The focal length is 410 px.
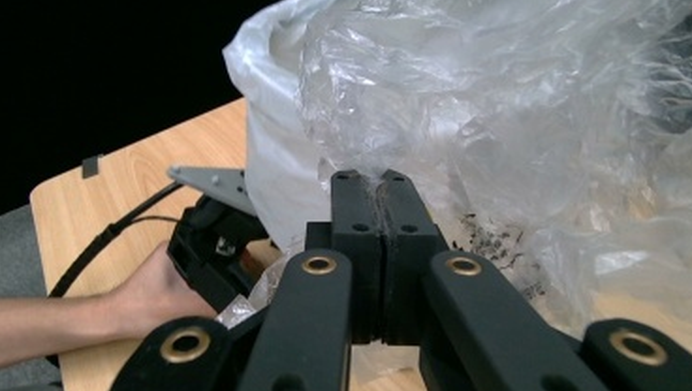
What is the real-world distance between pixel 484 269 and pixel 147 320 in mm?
328

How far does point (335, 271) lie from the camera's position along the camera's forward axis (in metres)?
0.072

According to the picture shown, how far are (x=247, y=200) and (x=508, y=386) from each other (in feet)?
0.870

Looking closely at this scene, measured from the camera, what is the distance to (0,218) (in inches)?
53.36

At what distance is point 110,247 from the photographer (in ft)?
1.483

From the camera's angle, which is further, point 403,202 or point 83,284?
point 83,284

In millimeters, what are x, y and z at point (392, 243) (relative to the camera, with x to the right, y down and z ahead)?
(9, 10, 82)

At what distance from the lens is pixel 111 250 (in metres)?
0.447

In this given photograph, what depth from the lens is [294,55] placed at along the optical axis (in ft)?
0.888

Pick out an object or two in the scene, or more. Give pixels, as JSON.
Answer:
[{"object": "bag", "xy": [518, 123]}]

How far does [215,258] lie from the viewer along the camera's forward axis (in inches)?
12.31

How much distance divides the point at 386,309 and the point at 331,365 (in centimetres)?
3.5

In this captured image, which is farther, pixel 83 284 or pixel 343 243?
pixel 83 284

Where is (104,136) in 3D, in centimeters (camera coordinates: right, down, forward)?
(-76.7, -18.8, 126.5)

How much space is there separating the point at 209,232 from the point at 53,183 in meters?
0.379

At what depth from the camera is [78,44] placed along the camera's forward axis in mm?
1044

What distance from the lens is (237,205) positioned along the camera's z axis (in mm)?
292
